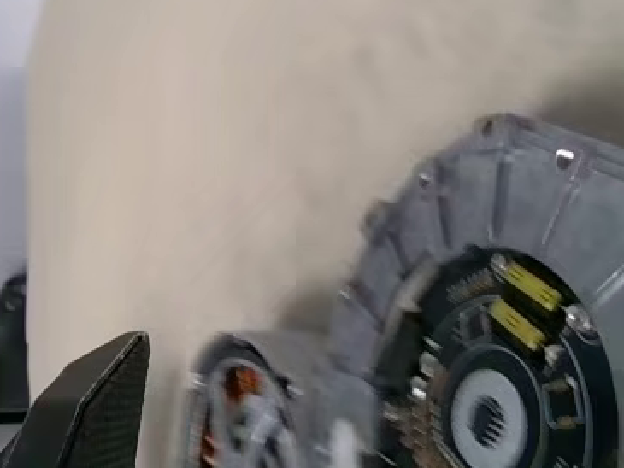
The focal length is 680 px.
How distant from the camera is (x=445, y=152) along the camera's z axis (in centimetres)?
11.3

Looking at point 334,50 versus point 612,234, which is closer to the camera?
point 612,234

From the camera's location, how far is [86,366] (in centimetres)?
9.2

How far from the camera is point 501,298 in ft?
0.342

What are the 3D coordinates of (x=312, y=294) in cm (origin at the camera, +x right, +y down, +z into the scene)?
(0.0, 1.7, 19.3)

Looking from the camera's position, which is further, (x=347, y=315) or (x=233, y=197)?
(x=233, y=197)

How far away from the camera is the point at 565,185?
95mm

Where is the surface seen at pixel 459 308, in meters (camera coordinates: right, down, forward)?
(0.024, 0.012, 0.112)

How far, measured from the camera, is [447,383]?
113mm

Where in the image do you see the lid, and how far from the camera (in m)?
[554, 410], 0.095 m

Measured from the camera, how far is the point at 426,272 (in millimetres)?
118

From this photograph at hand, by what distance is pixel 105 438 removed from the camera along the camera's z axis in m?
0.082

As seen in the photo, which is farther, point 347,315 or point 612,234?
point 347,315

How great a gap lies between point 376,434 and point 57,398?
2.40 inches

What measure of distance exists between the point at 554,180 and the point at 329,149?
98 millimetres

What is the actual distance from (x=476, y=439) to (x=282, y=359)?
0.062 meters

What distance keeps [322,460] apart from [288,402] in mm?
18

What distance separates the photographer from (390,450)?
4.67 inches
